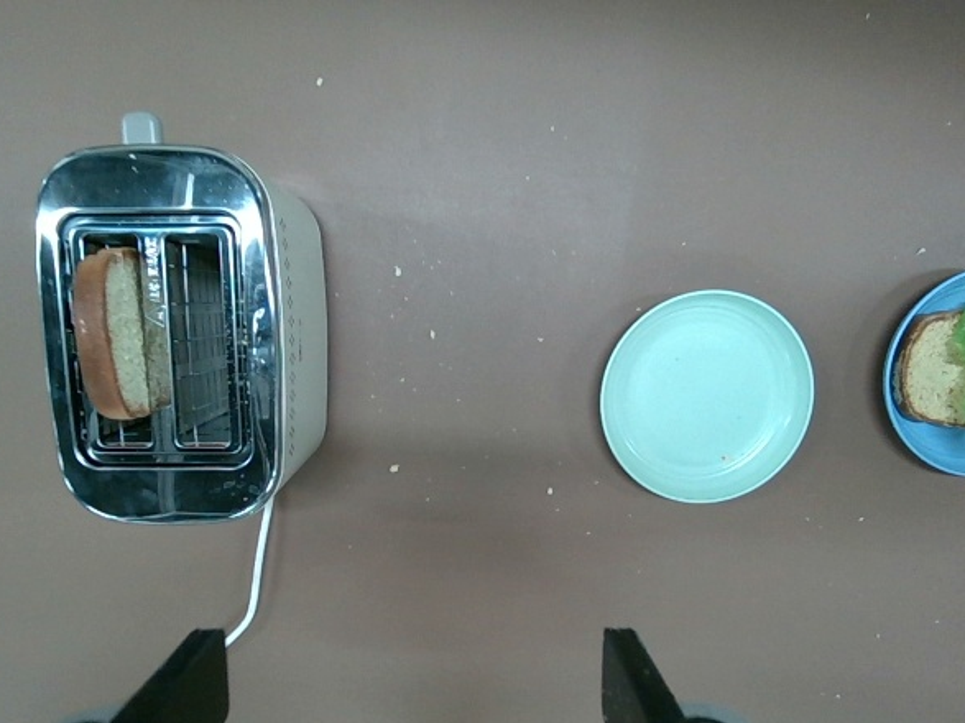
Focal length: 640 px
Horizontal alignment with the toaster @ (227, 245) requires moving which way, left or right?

left

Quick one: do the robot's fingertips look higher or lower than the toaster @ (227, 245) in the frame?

lower

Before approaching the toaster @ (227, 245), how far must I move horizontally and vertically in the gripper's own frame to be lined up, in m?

0.135 m to the left / 0.139 m up

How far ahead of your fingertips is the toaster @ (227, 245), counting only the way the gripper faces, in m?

0.249 m

